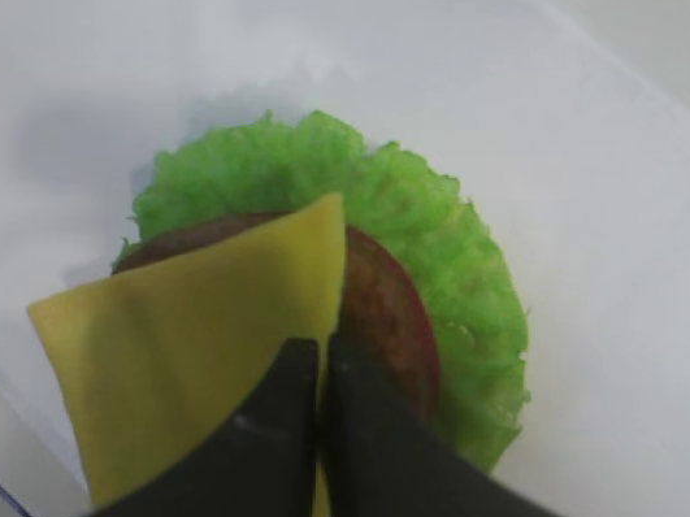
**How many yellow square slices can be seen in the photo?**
There is one yellow square slice.

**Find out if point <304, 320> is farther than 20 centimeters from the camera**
No.

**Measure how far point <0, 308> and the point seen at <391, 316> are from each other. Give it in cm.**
14.9 centimeters.

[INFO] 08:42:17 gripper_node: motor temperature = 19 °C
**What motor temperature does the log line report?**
19 °C

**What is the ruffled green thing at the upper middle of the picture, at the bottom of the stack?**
A lettuce leaf

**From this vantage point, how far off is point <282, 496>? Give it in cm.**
6.5 centimeters.

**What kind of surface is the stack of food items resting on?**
It is resting on a plain white surface.

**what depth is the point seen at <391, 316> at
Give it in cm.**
14.3 centimeters.

